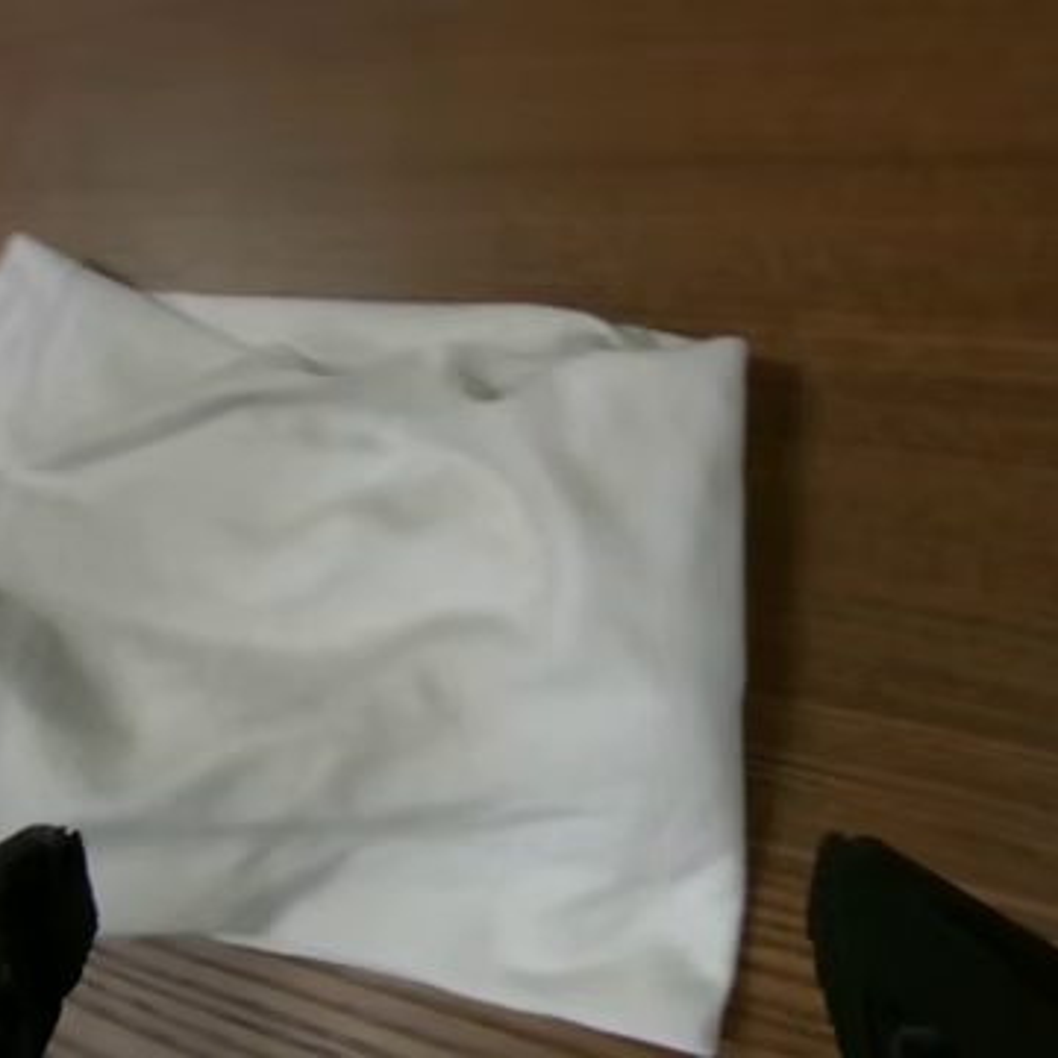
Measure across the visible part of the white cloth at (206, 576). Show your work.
Physical span ~ 18.4 cm
Endpoints: (135, 933), (262, 302)
Span in pixels = sqrt((262 - 135)**2 + (933 - 302)**2) = 644 px
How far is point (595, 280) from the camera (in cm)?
25.8
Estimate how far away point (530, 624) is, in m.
0.21
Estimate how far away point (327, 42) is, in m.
0.29
